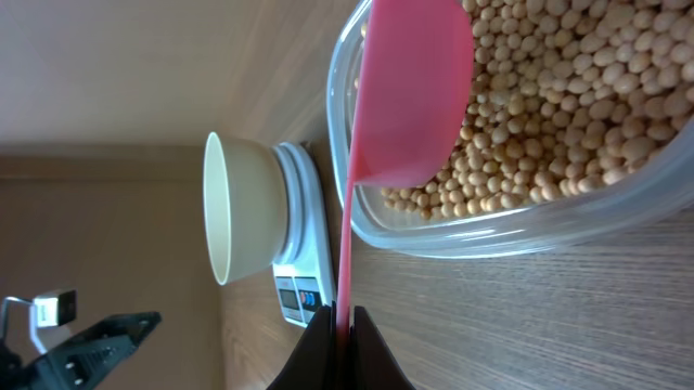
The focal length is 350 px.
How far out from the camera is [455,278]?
0.713ft

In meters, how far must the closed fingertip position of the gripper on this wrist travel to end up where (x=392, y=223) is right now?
0.081

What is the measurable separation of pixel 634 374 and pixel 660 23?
0.127 metres

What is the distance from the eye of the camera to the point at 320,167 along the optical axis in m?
0.385

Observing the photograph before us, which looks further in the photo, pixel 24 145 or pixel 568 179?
pixel 24 145

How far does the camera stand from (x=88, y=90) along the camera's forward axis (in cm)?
72.8

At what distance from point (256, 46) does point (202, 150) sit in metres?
0.638

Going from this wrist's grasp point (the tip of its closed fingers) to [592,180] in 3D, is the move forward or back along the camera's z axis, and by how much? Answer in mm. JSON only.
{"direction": "forward", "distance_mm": 20}

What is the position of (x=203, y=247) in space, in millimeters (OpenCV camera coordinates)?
(-439, 168, 1099)

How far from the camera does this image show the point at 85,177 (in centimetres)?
98.6

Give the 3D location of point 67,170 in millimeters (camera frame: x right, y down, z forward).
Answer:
(-768, -65, 970)

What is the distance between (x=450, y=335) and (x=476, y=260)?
0.186 ft

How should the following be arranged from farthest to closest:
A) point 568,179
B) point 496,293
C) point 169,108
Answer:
point 169,108, point 496,293, point 568,179

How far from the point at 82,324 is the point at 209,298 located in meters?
0.326

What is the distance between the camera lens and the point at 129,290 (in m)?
0.997

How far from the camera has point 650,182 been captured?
74 mm

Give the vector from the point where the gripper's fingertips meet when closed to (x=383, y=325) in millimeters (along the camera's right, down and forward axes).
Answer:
(33, 74, 196)

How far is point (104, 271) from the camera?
0.976 meters

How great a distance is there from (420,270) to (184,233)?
99.8 centimetres

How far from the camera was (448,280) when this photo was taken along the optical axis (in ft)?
0.731

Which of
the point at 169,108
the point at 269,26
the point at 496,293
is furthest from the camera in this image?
the point at 169,108

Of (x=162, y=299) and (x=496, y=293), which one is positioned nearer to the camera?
(x=496, y=293)

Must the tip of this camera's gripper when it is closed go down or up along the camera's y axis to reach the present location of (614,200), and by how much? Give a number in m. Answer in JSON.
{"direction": "up", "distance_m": 0.033}

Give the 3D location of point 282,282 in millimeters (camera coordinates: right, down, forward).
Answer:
(-78, 113, 451)

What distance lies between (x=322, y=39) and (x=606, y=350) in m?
0.345

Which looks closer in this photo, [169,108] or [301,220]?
[301,220]

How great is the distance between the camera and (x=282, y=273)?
1.461 feet
